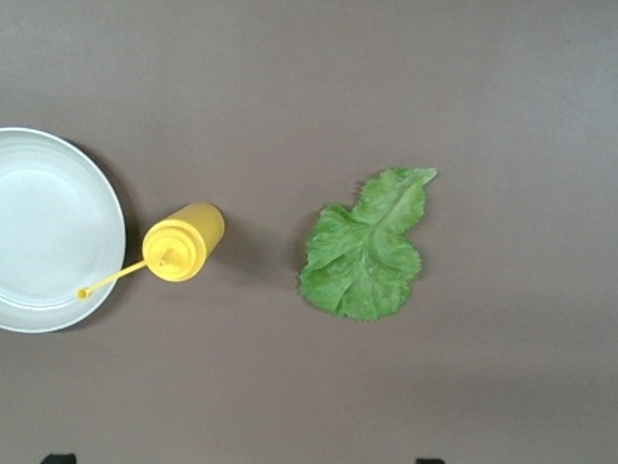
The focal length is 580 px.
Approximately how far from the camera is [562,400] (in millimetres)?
603

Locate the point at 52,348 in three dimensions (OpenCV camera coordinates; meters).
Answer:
(-0.267, 0.122, 0.583)

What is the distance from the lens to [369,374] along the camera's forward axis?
0.595m

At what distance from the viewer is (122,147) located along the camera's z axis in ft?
1.822

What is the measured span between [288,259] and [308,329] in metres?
0.076

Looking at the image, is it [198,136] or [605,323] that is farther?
[605,323]

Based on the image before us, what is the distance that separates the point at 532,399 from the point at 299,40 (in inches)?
17.07

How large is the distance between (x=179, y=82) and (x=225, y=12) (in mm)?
77

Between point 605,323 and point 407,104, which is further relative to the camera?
point 605,323

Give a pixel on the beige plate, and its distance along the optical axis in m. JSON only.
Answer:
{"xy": [23, 229], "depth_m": 0.559}

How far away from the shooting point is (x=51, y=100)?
0.547 metres

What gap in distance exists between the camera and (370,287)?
0.570m

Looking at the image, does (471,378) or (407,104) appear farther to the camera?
(471,378)

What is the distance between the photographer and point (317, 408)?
600mm

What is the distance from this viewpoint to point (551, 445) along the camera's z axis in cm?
61.0

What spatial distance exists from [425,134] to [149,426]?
414 mm

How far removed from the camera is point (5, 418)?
1.947 feet

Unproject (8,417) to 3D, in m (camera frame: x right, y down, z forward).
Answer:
(-0.323, 0.199, 0.593)

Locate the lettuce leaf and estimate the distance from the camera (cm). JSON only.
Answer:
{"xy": [369, 244], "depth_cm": 55.9}

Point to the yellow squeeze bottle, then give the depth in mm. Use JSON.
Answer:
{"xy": [181, 244], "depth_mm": 418}
